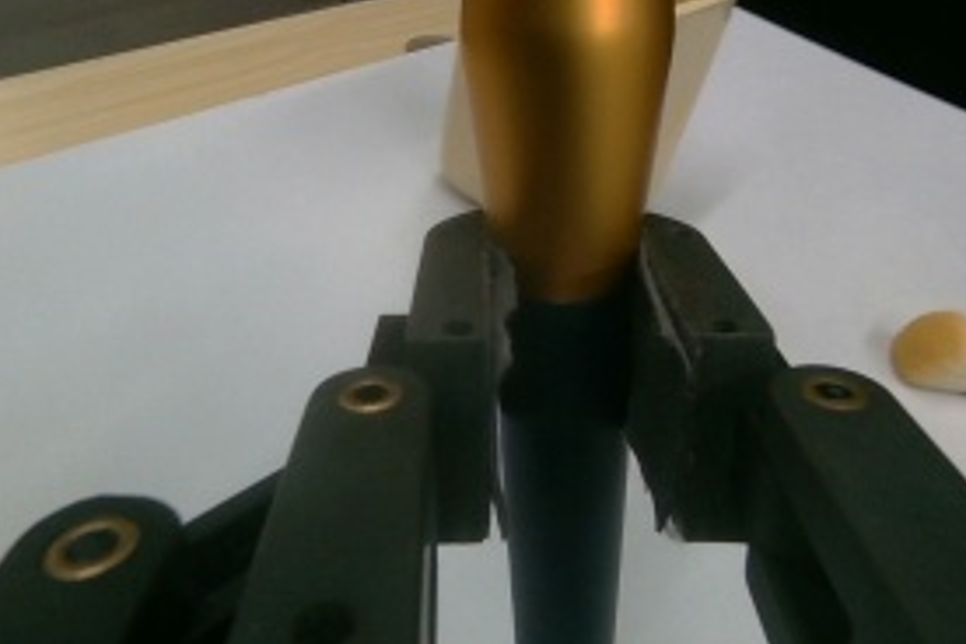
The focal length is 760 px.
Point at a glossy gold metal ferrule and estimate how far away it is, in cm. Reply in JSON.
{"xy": [565, 1], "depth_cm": 7.2}
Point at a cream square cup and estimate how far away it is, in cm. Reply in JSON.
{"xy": [712, 8], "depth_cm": 27.0}
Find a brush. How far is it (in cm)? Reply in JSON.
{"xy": [946, 355], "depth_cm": 28.6}
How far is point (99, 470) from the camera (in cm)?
20.4
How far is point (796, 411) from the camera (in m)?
0.06
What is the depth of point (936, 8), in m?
0.81
